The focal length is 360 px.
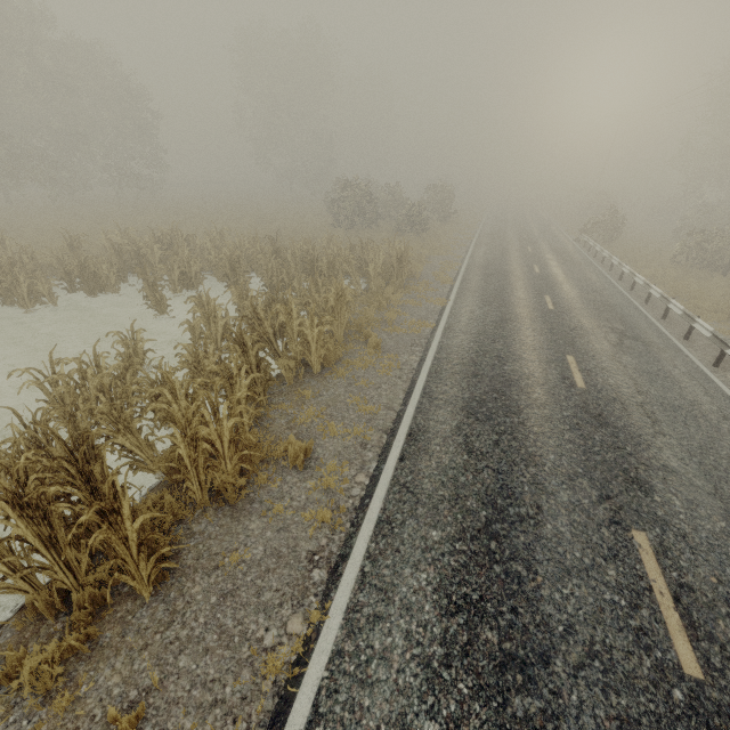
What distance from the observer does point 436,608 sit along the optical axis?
13.7ft

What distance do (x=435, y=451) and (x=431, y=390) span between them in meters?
2.06

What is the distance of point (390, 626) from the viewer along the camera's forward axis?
13.1 ft

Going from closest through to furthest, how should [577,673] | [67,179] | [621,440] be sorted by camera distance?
[577,673]
[621,440]
[67,179]

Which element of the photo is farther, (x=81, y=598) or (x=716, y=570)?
(x=716, y=570)

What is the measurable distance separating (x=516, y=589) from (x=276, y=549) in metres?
3.06

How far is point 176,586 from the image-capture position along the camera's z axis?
14.6 feet

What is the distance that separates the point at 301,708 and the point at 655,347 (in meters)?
12.7

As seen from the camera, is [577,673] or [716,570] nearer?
[577,673]

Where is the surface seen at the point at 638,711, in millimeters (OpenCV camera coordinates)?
(2552, 3234, 3410)

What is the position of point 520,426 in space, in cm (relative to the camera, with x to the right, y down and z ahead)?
(306, 120, 718)

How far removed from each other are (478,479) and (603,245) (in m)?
29.7

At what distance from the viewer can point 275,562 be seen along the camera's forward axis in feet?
15.6

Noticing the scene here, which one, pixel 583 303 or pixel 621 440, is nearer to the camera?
pixel 621 440

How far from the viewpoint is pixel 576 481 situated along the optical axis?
5.93 metres

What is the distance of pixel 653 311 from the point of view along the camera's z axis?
14.7 m

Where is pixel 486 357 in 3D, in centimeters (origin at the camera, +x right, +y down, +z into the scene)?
(326, -20, 980)

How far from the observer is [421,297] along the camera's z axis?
14742mm

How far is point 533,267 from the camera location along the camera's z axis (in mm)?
19344

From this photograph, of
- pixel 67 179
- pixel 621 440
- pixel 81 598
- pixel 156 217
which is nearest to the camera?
pixel 81 598
